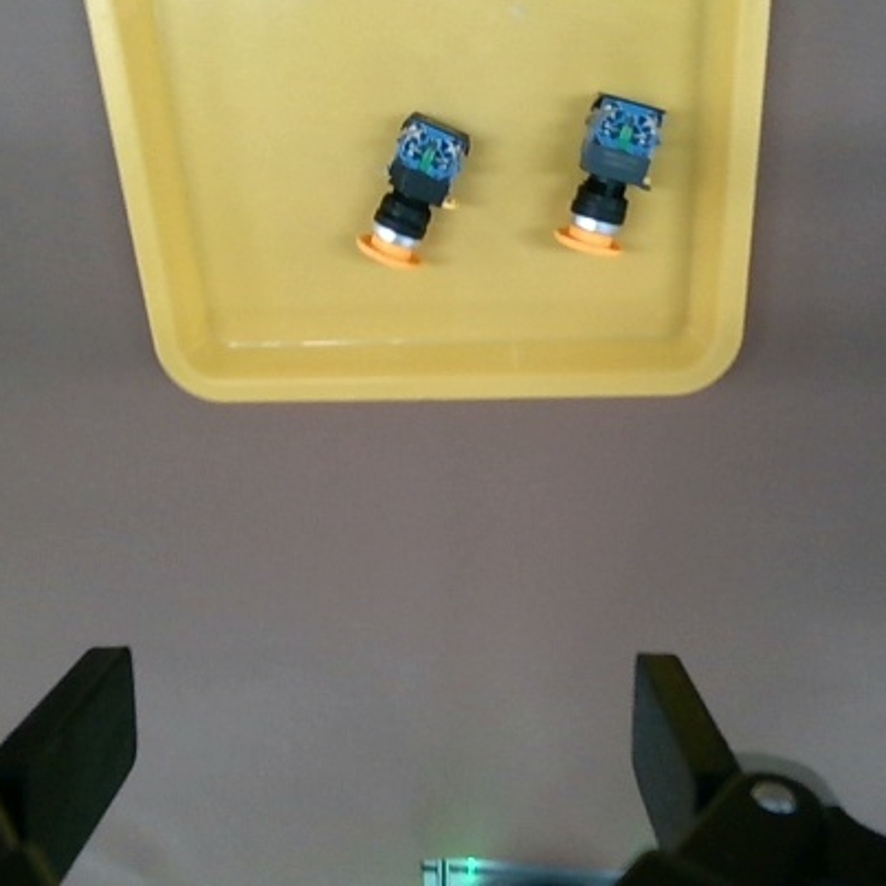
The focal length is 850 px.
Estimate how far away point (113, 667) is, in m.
0.140
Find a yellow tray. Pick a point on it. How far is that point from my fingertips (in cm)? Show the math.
Where the fingertips would meet: pixel (393, 671), depth ~ 16.4 cm
Yellow tray: pixel (275, 27), depth ~ 45.0 cm
Ahead = object depth - fingertip depth = 45.0 - 16.4 = 28.6 cm
Right of the fingertips ~ -8.2 cm
Down from the fingertips ~ -23.7 cm
Total distance = sqrt(ahead**2 + right**2 + down**2) = sqrt(28.6**2 + (-8.2)**2 + (-23.7)**2) = 38.0 cm
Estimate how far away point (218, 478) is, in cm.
56.1
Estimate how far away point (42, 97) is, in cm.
47.5
